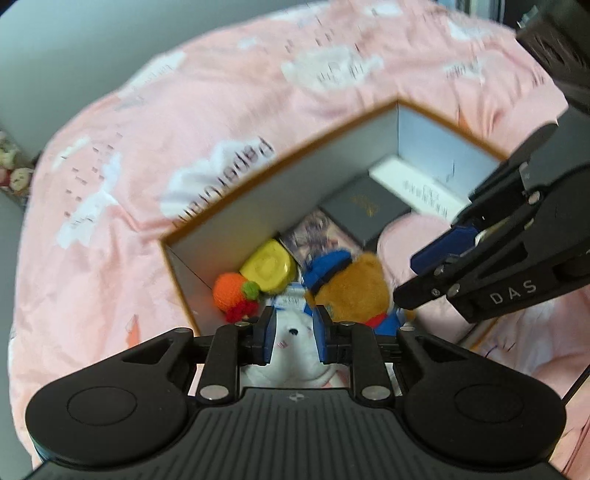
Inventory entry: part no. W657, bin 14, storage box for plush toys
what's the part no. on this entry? The part number is W657.
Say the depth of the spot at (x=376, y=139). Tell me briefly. From the lens, the spot at (x=376, y=139) is about 11.5 inches away.
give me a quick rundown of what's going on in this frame A black gripper is positioned over an open box sitting on pink printed bedding. The box holds small plush toys, a round yellow item and some small flat boxes. Another black robotic-looking part marked DAS reaches in from the right.
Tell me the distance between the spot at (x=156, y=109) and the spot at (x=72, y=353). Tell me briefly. The straight-line distance between the spot at (x=156, y=109) and the spot at (x=72, y=353) is 15.6 inches.
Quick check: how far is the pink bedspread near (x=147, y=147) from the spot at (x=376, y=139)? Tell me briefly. Going straight from the pink bedspread near (x=147, y=147) to the spot at (x=376, y=139) covers 12.6 inches.
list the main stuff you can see Black gripper jaws, an open box, a brown plush with a blue hat, a white plush, a round yellow item, an orange item, a dark box, a white box and pink bedding.
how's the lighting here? Soft and fairly even.
